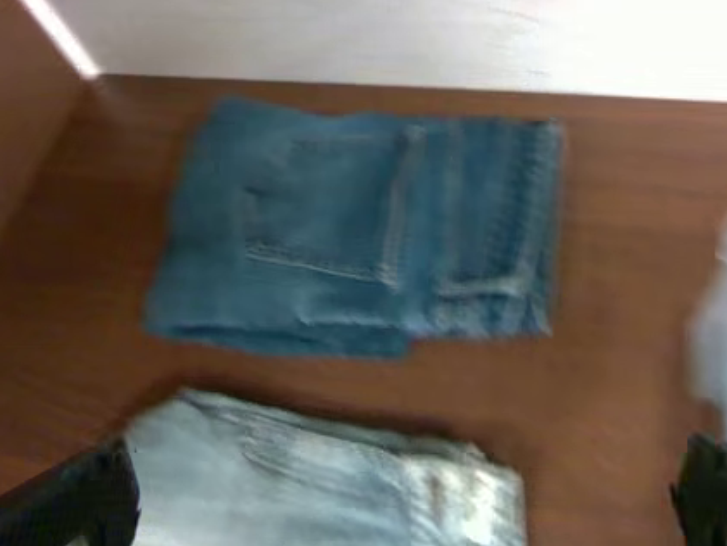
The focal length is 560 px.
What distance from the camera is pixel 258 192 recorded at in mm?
508

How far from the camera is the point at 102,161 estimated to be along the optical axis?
0.623 metres

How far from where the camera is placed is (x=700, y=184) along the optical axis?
469mm

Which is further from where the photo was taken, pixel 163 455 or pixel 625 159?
pixel 625 159

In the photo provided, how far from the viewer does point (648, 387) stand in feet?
1.325

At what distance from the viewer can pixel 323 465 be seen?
1.299 ft

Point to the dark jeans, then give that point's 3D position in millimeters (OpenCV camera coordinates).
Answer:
[361, 234], at (0, -32, 464)

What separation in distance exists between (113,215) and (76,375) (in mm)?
166

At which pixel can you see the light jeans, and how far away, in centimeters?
(327,500), 39.0 centimeters

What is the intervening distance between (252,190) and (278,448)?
0.226m

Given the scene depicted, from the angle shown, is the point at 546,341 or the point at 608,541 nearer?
the point at 608,541

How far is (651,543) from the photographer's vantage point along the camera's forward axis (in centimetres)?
36.0

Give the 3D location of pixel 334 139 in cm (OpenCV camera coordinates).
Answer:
(-2.6, -12.2, 51.4)

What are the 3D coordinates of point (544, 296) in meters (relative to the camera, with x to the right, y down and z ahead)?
(0.140, 0.018, 0.423)

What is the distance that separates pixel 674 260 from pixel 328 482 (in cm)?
32.6

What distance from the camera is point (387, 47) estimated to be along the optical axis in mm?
553

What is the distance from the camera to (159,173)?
599 millimetres

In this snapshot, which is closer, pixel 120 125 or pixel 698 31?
pixel 698 31

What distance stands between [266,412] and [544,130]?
31.2 centimetres
